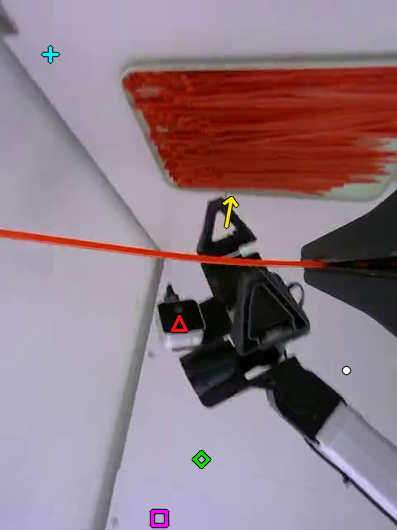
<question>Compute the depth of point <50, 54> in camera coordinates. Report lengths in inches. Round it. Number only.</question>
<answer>16</answer>
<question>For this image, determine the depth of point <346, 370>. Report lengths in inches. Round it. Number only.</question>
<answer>33</answer>
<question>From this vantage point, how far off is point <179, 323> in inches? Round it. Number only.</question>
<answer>12</answer>
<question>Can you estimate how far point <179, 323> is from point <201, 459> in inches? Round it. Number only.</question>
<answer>26</answer>
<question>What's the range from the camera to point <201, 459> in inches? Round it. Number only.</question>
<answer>32</answer>
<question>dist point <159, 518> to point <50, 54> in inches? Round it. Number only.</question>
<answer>38</answer>
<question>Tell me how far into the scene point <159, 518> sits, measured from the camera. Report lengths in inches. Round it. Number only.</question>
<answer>31</answer>
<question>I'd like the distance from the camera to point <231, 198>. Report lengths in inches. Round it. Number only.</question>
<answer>25</answer>
